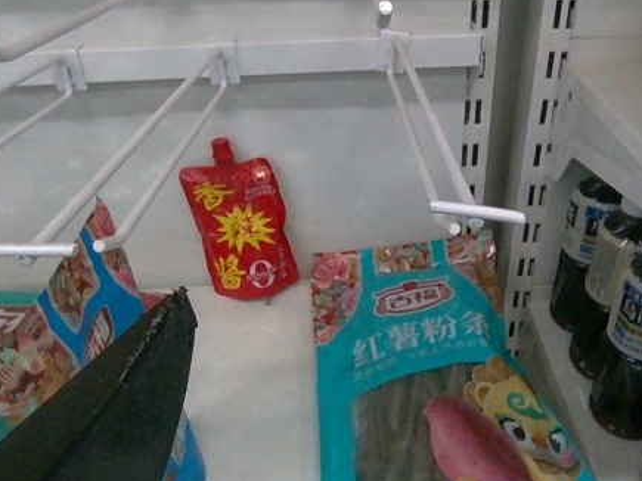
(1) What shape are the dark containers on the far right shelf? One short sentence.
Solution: They are roughly cylindrical bottles.
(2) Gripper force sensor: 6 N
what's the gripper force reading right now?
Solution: 6 N
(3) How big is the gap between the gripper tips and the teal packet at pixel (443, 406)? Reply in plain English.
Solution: roughly 38.4cm
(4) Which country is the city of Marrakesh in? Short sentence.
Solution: Marrakesh is in Morocco.
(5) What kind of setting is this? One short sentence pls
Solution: It looks like white store-style shelving with packaged goods on it.
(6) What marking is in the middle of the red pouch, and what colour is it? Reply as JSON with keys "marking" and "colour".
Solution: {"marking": "starburst", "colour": "yellow"}
